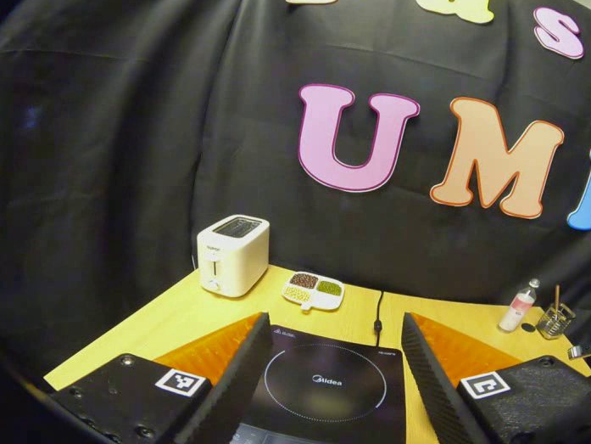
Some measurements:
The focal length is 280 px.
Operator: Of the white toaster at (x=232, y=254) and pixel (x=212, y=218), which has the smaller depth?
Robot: the white toaster at (x=232, y=254)
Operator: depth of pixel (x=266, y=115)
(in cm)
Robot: 69.5 centimetres
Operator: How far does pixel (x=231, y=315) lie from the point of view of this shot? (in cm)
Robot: 57.2 centimetres
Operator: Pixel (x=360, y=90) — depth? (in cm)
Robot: 58.8 centimetres
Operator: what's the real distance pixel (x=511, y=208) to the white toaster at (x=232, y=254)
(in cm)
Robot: 70.6 centimetres
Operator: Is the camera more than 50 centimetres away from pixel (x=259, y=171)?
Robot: yes
